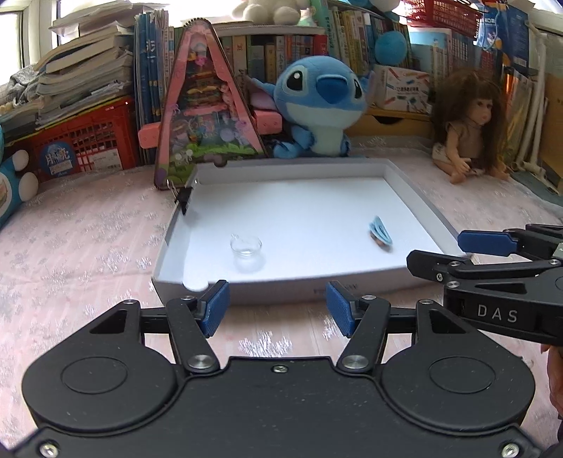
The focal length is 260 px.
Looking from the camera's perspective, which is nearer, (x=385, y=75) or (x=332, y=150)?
(x=332, y=150)

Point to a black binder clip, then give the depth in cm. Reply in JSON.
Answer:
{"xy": [184, 200], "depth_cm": 28.6}

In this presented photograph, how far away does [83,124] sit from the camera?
357mm

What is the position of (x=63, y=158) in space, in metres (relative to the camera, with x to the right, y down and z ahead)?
(-0.434, -0.127, 0.383)

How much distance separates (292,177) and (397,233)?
173 millimetres

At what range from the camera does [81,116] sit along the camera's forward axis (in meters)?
0.342

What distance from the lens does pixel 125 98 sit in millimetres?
360

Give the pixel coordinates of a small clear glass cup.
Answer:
(246, 245)

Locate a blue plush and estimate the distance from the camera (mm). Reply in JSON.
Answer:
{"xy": [320, 105], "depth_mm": 347}

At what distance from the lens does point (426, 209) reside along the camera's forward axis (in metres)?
0.294

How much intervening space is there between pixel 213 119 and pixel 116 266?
0.783 ft

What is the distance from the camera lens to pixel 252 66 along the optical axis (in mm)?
443

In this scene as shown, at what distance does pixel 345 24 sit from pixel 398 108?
0.697 ft

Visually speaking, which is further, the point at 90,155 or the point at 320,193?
the point at 90,155

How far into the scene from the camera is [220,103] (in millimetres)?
342

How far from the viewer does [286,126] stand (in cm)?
40.2

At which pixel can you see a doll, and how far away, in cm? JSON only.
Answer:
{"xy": [468, 127], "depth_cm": 41.1}

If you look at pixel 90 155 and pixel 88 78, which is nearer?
pixel 88 78

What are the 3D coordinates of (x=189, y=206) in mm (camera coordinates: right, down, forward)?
(-115, -19, 321)

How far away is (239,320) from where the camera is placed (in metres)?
0.200

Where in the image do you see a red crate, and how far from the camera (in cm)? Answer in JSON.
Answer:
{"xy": [84, 144], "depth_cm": 37.9}

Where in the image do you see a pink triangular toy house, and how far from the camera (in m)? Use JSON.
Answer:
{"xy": [204, 112], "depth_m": 0.345}

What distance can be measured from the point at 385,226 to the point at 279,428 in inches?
11.61
